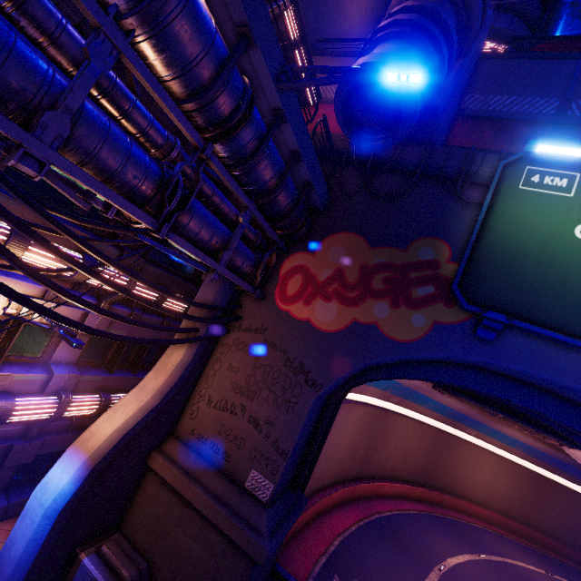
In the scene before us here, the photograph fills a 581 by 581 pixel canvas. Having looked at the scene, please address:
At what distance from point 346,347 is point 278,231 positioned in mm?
5044

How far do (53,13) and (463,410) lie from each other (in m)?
37.8

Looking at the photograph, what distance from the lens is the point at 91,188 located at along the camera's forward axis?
5043 millimetres

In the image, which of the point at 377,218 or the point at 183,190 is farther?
the point at 377,218

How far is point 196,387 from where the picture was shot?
38.4ft

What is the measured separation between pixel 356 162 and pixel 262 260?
18.2 feet

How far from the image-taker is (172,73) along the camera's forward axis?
554 cm

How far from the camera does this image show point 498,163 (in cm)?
1006

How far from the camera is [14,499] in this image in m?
10.2

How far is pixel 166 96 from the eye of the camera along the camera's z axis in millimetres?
5621

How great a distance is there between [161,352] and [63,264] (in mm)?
7209

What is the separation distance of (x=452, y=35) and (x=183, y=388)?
586 inches

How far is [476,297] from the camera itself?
29.1ft

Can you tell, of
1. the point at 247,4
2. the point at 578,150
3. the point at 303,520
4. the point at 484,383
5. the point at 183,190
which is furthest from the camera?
the point at 303,520

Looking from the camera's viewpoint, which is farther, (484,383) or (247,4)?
(484,383)

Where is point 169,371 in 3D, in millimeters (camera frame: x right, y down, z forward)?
(-4227, 2834, 10133)

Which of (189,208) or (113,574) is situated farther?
(113,574)

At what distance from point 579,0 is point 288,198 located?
107 feet

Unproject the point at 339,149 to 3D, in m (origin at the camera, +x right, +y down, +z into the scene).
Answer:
(2.07, -6.03, 12.41)

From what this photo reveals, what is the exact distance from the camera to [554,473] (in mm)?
36500

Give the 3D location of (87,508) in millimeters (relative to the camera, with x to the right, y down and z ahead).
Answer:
(-6253, 6729, 8953)

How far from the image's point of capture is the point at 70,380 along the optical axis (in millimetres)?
10219

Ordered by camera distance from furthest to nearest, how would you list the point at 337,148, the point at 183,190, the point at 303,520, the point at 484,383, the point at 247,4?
the point at 303,520 > the point at 337,148 > the point at 484,383 > the point at 183,190 > the point at 247,4
